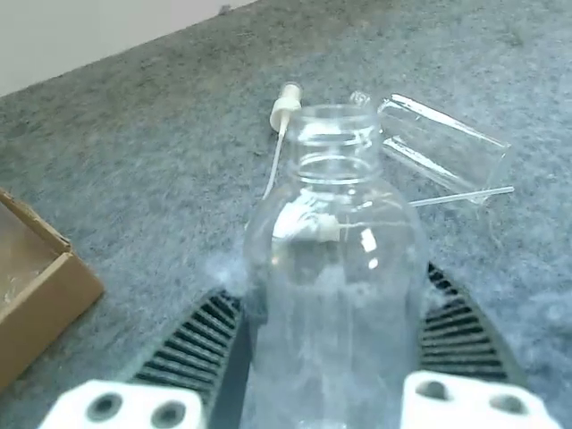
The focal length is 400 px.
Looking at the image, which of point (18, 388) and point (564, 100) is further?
point (564, 100)

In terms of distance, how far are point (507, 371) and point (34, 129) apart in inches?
14.67

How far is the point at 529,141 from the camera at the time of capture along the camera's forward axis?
276mm

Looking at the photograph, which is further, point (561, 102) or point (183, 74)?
point (183, 74)

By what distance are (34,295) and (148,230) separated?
0.079 m

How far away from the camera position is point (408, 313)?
0.108m

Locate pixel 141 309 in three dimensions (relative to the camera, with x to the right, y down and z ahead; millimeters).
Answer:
(-81, 53, 227)

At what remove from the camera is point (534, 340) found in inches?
7.78

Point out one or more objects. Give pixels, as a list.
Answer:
- uncapped clear bottle (334, 191)

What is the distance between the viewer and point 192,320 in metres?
0.104

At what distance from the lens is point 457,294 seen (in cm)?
10.5

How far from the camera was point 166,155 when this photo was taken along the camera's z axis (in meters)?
0.301

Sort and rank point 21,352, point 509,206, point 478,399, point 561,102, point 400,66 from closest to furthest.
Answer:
point 478,399 → point 21,352 → point 509,206 → point 561,102 → point 400,66

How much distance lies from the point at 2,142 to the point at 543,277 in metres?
0.396

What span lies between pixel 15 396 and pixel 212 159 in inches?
7.13

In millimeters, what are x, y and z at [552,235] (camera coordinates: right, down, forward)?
(153, 12, 232)

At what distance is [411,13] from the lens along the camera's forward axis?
1.276 feet

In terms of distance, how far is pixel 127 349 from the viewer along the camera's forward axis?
21.4 cm
